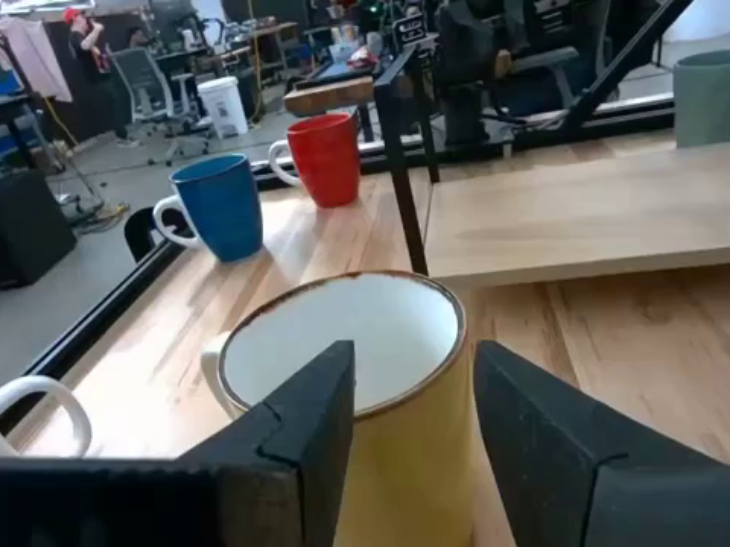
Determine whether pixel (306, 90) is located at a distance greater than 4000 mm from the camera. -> no
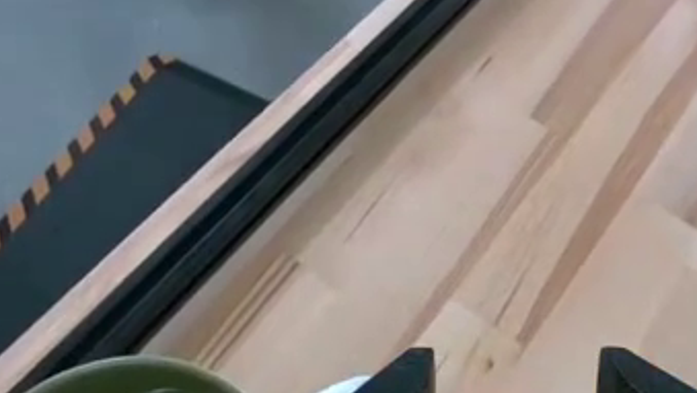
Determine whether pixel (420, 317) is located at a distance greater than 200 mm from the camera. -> yes
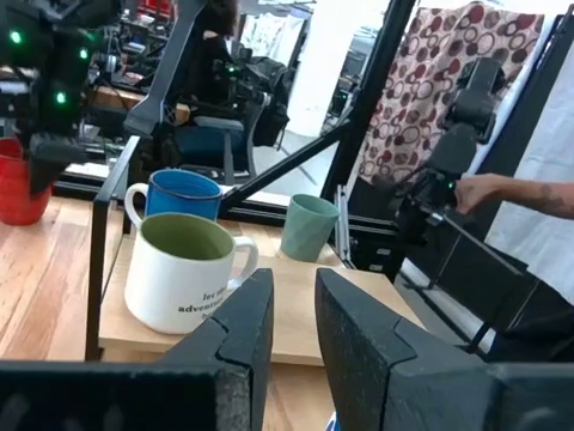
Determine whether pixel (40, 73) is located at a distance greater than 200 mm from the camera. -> yes
